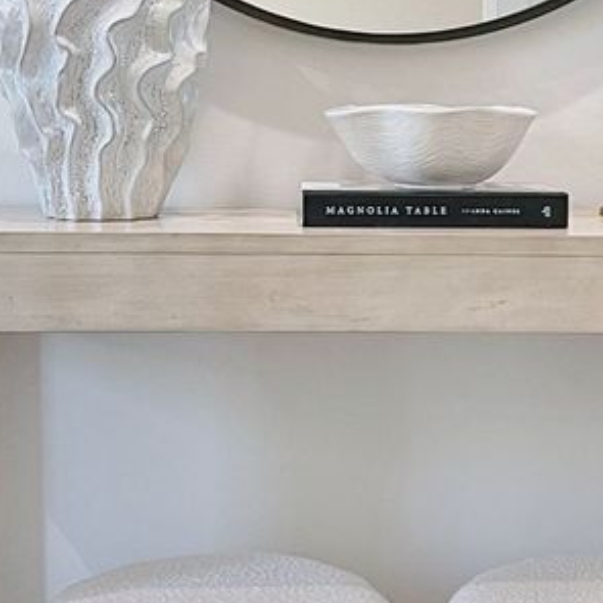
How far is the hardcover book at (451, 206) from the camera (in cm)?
144.1
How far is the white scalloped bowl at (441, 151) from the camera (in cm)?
150.5
